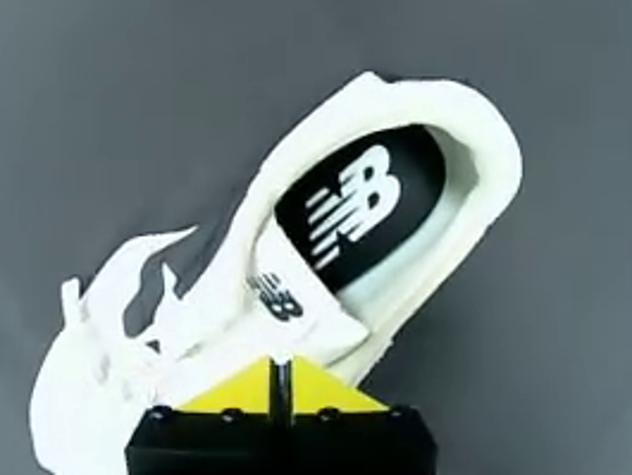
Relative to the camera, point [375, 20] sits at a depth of 25 centimetres.
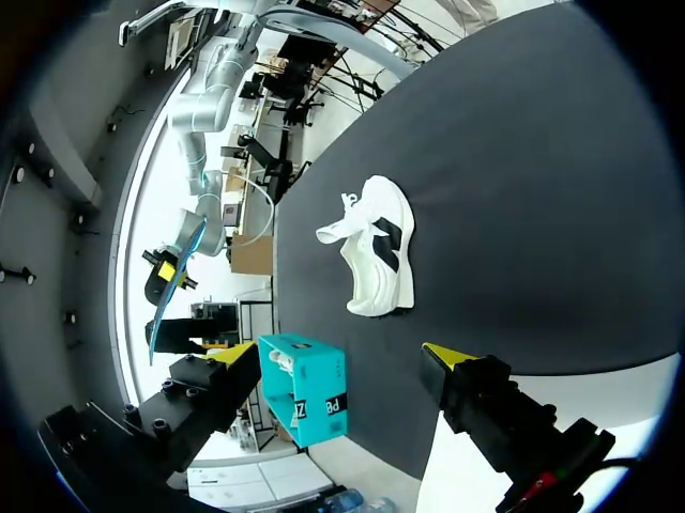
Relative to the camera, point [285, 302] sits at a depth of 102 centimetres.
